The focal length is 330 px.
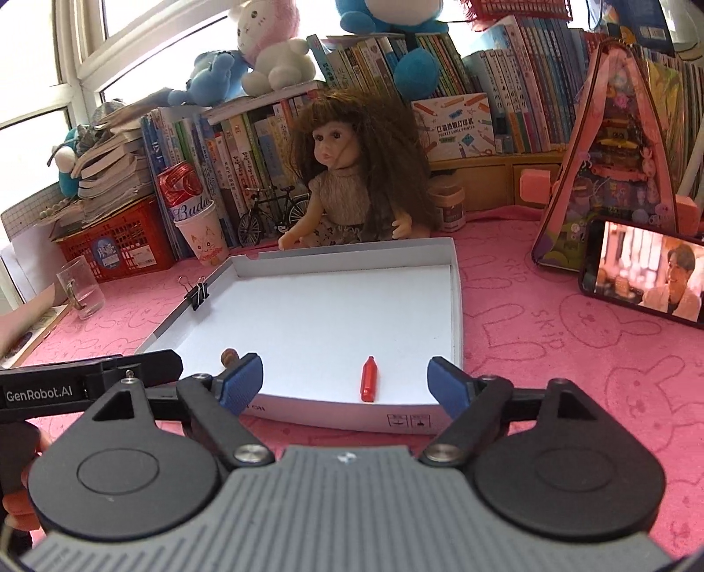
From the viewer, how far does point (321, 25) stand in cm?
48.2

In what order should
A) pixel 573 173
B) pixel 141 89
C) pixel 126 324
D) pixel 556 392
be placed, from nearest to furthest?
pixel 556 392
pixel 573 173
pixel 126 324
pixel 141 89

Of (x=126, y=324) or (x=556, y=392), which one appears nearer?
(x=556, y=392)

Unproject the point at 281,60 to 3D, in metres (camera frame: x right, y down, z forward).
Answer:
(-0.116, -0.379, 0.464)

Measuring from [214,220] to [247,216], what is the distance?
6.8cm

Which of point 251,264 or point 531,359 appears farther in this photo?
point 251,264

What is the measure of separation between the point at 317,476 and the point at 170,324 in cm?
34.5

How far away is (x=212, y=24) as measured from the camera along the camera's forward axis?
543 millimetres

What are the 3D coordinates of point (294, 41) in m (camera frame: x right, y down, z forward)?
(-0.095, -0.417, 0.455)

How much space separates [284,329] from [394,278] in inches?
5.28

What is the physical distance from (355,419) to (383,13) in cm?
56.0

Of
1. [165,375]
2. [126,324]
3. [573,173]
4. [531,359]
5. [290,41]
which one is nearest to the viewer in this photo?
[165,375]

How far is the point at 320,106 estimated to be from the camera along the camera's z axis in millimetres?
363

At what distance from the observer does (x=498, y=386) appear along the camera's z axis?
0.085m

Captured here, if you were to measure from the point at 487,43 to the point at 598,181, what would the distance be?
333 mm

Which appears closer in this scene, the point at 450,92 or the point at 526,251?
the point at 526,251

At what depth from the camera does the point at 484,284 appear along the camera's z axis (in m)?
0.328

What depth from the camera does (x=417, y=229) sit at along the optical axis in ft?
1.349

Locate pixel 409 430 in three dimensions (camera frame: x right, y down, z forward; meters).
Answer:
(0.039, 0.097, 0.193)

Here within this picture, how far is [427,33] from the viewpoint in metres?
0.417

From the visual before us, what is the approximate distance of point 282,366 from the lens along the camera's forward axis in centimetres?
28.3

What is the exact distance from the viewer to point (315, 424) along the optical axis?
0.700ft

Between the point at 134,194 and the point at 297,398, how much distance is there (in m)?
0.527
